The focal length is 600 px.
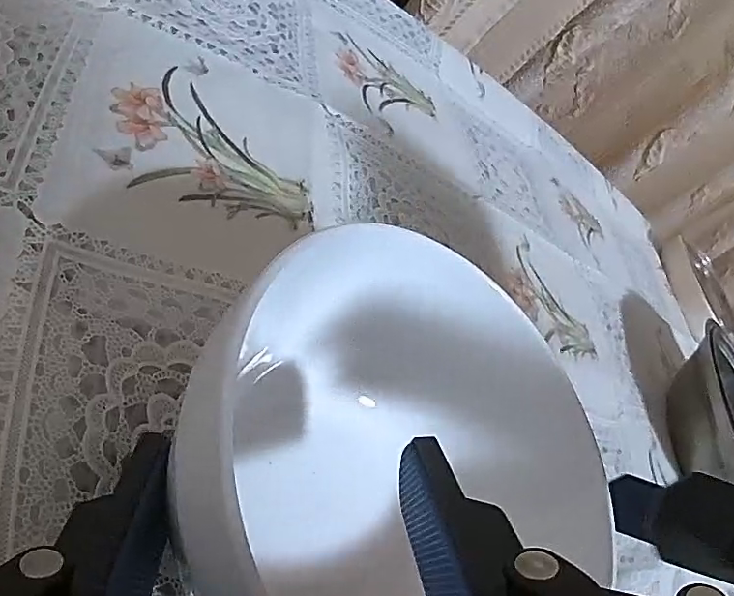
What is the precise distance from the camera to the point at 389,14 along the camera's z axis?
34.5 centimetres

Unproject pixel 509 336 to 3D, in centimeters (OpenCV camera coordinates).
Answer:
(3.8, 1.0, 15.6)

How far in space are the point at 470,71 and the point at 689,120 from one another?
52.8cm

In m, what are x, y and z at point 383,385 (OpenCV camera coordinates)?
(0.005, 0.023, 0.160)

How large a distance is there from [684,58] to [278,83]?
2.435ft

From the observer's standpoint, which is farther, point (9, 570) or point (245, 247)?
point (245, 247)

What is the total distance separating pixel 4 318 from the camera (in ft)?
0.378

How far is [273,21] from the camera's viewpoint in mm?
267

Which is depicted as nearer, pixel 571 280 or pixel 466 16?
pixel 571 280

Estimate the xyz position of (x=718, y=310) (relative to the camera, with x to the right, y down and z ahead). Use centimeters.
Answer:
(36.8, 1.3, 54.4)

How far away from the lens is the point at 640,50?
29.81 inches

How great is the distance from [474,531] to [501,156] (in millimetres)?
321

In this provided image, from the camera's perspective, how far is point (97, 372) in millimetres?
126

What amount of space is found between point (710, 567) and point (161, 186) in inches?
6.83

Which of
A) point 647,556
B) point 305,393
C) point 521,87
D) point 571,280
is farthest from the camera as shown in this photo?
point 521,87

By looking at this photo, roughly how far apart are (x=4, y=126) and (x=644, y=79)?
33.78 inches

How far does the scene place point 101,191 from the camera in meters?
0.152

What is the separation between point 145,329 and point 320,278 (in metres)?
0.049

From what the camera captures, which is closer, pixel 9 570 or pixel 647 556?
pixel 9 570

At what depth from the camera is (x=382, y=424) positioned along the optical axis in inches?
6.36

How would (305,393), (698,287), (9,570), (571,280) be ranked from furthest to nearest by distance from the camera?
(698,287) → (571,280) → (305,393) → (9,570)

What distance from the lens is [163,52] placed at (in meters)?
0.200

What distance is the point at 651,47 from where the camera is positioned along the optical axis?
748 millimetres
